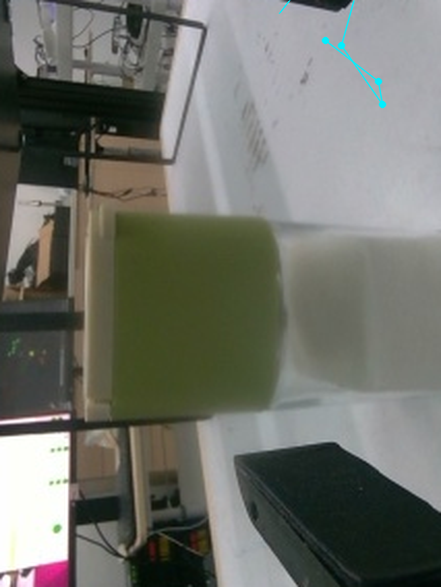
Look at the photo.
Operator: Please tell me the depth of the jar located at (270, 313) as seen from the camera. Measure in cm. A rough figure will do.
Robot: 13 centimeters
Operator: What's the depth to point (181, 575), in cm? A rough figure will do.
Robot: 240 centimeters
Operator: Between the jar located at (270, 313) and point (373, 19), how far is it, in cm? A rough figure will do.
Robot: 17 centimeters
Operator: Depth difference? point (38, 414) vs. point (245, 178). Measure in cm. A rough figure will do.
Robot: 120 centimeters
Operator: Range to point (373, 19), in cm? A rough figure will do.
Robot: 21 centimeters
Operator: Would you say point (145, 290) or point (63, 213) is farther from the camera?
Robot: point (63, 213)
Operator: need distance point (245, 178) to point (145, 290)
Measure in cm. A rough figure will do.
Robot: 26 centimeters
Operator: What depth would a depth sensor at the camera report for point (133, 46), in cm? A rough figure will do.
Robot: 180 centimeters
